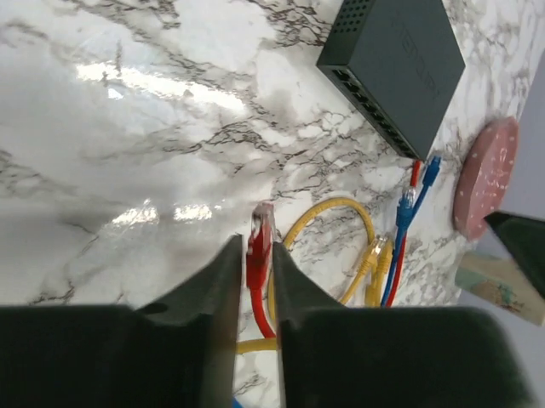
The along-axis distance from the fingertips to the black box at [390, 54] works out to 5.6 inches.
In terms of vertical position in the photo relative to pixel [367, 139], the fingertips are further down.
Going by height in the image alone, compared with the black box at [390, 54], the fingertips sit lower.
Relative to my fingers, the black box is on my right.
